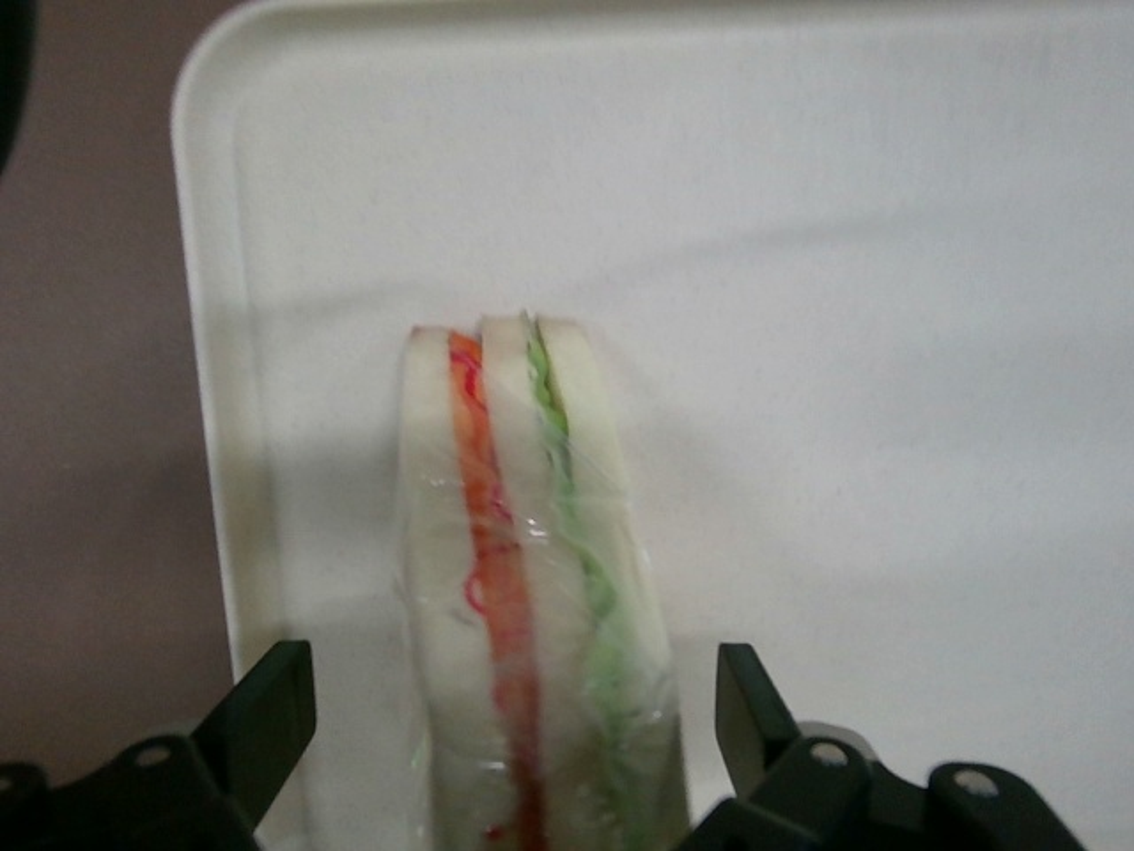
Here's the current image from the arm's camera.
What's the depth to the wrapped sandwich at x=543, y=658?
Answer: about 132 mm
